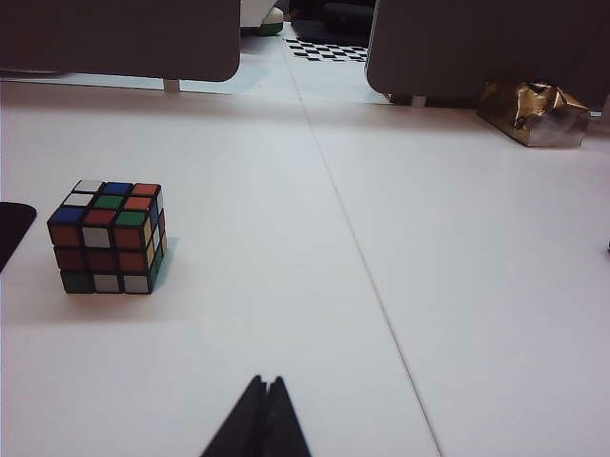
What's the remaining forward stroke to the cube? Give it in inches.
6.5 in

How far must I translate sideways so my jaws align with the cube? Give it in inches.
left by 4.8 in

